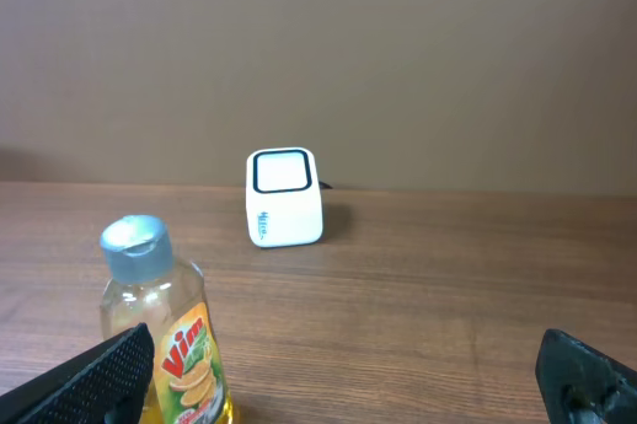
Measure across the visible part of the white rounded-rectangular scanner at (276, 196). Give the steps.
True size ≈ 8.8 cm
Edges: (247, 199), (320, 194)
Apparent size = √((320 − 247)² + (199 − 194)²) = 73 px
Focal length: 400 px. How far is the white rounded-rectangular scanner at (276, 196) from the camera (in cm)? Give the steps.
Depth = focal length × true size ÷ apparent size = 400 × 8.8 ÷ 73 = 48.2 cm
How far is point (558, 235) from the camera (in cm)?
50.2
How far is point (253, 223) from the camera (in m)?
0.476
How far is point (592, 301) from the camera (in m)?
0.388
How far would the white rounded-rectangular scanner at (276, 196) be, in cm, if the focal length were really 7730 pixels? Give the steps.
Depth = focal length × true size ÷ apparent size = 7730 × 8.8 ÷ 73 = 931.8 cm
